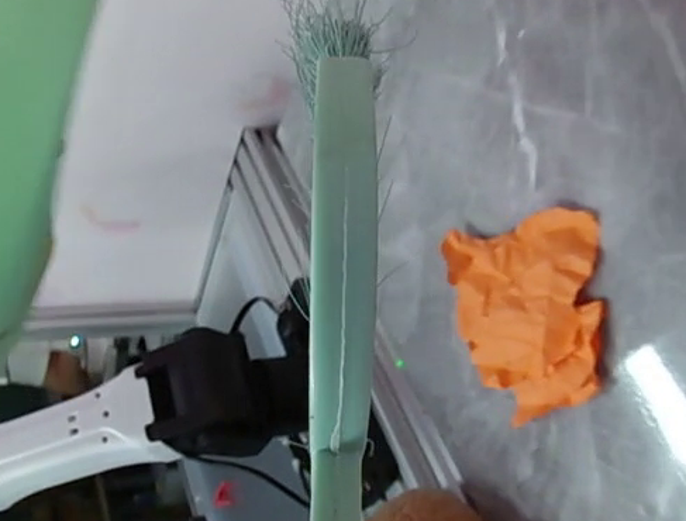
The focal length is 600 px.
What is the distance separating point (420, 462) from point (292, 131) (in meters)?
0.322

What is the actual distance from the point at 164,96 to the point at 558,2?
43.0cm

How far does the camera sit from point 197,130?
63.2 cm

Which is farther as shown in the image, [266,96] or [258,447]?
[266,96]

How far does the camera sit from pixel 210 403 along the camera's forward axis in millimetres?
382

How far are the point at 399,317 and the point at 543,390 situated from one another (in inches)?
5.61

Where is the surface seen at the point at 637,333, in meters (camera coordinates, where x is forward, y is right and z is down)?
(0.245, 0.134, 0.031)

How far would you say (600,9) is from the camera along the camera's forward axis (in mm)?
254

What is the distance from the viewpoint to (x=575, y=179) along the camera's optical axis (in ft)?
0.908

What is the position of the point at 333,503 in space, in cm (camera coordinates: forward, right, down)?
(8.5, -0.1, 3.7)

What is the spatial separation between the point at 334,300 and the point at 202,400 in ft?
1.060

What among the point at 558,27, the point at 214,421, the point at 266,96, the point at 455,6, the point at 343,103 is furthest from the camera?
the point at 266,96

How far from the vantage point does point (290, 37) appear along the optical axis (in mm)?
588

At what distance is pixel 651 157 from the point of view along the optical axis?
0.237 meters

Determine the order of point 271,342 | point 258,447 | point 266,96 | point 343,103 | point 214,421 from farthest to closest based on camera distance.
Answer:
point 266,96
point 271,342
point 258,447
point 214,421
point 343,103

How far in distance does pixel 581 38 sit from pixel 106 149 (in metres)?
0.503

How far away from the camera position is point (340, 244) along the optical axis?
0.086 m

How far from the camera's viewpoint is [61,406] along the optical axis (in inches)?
15.79

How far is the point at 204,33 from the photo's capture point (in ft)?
1.809

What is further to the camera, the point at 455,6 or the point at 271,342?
the point at 271,342

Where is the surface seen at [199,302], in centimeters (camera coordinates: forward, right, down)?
(79.8, -19.5, 5.5)

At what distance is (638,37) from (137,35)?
0.458 meters

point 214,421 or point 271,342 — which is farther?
point 271,342
